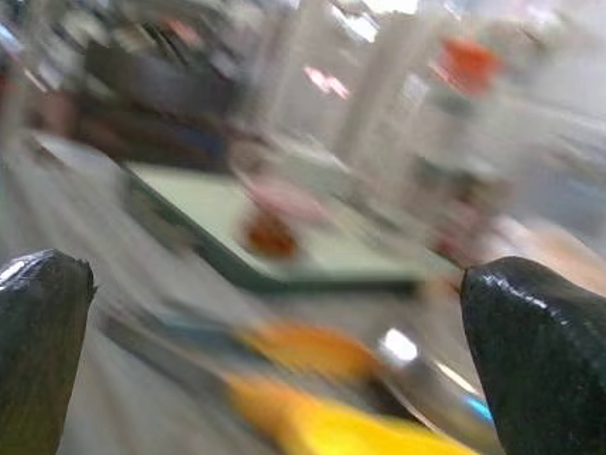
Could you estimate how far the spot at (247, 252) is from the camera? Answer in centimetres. It's roughly 50.8 cm from the lens.
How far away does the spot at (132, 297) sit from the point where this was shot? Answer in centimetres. Its depth is about 40.7 cm.
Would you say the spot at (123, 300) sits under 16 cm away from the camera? No
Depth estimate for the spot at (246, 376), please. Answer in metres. About 0.338 m.
